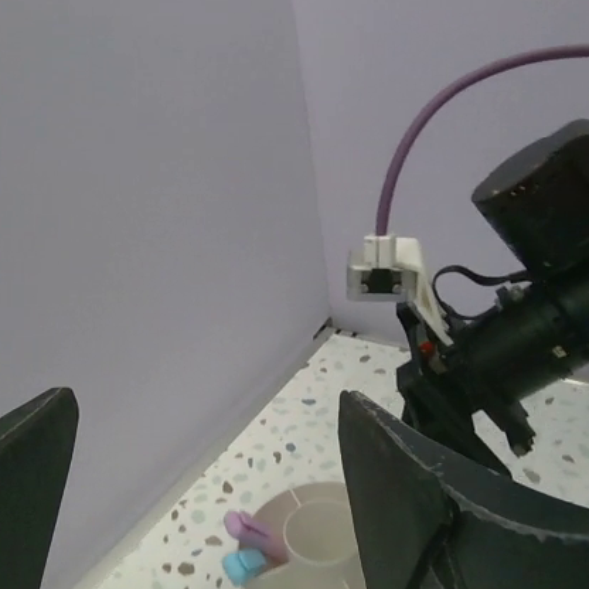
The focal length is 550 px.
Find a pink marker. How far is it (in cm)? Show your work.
Position in the image: (245, 530)
Edge pixels: (225, 515), (286, 558)
Span in pixels = sqrt((286 - 225)^2 + (558 - 515)^2) = 75 px
Actual span: about 6.1 cm
Depth = focal length * actual span / span in pixels = 550 * 6.1 / 75 = 44.7 cm
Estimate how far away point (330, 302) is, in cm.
95.7
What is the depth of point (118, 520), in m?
0.62
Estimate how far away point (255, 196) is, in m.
0.74
